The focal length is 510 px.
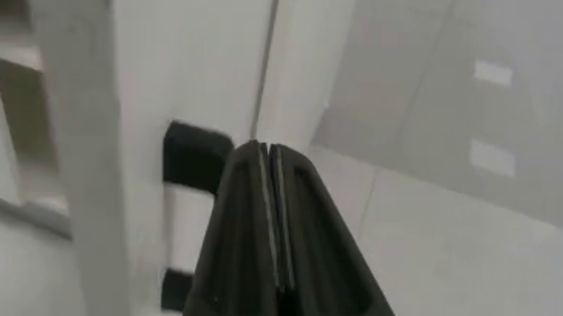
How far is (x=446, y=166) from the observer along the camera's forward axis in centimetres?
122.6

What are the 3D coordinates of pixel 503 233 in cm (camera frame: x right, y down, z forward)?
(49.8, 17.1, 118.6)

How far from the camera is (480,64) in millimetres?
1055

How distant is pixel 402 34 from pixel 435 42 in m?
0.065

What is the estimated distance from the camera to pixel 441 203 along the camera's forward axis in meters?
1.225

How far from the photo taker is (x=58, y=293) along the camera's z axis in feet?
2.790

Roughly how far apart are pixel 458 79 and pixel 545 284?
1.514 feet

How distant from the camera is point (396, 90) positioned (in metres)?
1.148

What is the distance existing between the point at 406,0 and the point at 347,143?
14.87 inches

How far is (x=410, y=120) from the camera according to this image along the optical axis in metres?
1.181

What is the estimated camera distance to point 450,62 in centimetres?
107.1

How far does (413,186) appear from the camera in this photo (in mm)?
1251

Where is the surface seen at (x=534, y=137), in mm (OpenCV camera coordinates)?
(526, -42, 1113)

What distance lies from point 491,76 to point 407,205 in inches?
13.02

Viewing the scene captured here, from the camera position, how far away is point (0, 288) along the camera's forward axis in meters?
0.838

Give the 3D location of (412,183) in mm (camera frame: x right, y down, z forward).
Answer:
(313, 63, 1259)

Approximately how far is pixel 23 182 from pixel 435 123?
0.862 m
